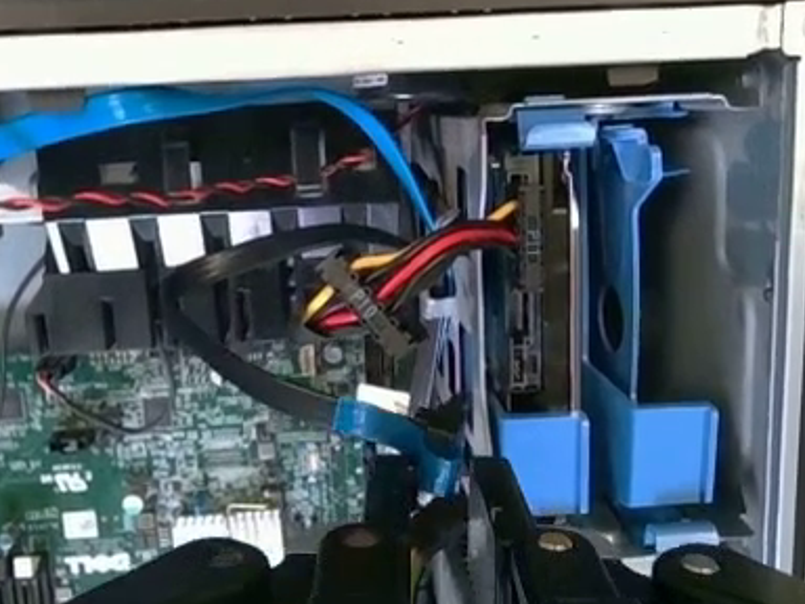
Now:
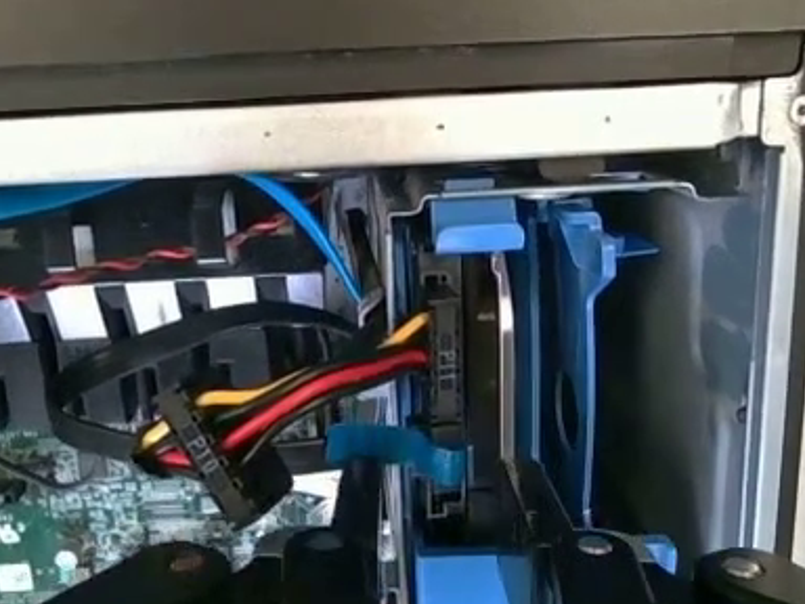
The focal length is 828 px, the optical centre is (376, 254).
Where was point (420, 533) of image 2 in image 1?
[500, 403]
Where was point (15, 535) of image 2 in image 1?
[83, 484]
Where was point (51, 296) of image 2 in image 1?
[161, 223]
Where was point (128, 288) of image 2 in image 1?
[230, 216]
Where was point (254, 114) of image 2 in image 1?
[390, 26]
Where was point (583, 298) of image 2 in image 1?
[629, 208]
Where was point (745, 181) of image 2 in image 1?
[765, 98]
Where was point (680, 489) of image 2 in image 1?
[711, 380]
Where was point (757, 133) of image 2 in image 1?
[780, 45]
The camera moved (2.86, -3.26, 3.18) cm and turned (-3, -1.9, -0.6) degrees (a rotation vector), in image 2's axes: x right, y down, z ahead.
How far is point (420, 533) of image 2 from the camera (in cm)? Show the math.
Match in image 1: (500, 403)
Lens distortion: small
Corrected for the turn = (500, 403) rotated by (3, 1.9, 0.6) degrees = (526, 361)
Parallax in y = 361 - 533 = -172 px
Pixels from centre = 361 - 254 = 107 px
Depth = (focal length · move down - pixels from centre · move ahead) / parallax = (828 · (-3.26) - 107 · 3.18) / (-172) = (-2699.28 - 340.26) / (-172) = -3039.54 / (-172) = 17.7 cm
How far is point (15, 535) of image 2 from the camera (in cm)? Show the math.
Match in image 1: (83, 484)
Lens distortion: small
Corrected for the turn = (83, 484) rotated by (3, 1.9, 0.6) degrees = (115, 433)
Parallax in y = 433 - 535 = -102 px
Pixels from centre = 433 - 254 = 179 px
Depth = (focal length · move down - pixels from centre · move ahead) / parallax = (828 · (-3.26) - 179 · 3.18) / (-102) = (-2699.28 - 569.22) / (-102) = -3268.5 / (-102) = 32.0 cm
